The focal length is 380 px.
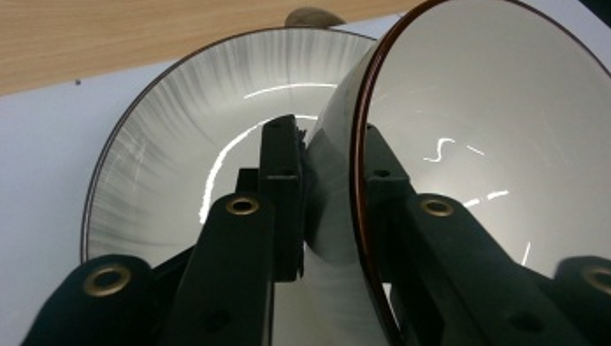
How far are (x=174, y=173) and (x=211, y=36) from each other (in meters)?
0.121

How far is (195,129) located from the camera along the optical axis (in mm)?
151

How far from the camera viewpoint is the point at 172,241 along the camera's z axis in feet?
0.433

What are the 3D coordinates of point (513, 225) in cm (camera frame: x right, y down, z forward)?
(6.8, 1.7, 12.7)

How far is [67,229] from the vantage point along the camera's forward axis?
0.134 m

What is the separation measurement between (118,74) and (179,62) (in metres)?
0.048

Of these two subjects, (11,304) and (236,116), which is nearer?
(11,304)

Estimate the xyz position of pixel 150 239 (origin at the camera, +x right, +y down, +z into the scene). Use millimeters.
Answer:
(-52, 22, 126)

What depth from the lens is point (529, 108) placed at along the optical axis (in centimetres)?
11.7

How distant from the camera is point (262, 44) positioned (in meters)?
0.164

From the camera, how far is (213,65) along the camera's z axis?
153 millimetres

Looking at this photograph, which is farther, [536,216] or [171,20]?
[171,20]

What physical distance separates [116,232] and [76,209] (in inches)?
1.45

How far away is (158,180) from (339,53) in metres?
0.099

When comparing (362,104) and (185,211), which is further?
(185,211)

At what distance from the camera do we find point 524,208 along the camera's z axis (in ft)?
0.410

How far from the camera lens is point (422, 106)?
117 mm

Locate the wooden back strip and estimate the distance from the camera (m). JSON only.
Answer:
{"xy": [93, 14], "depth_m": 0.211}
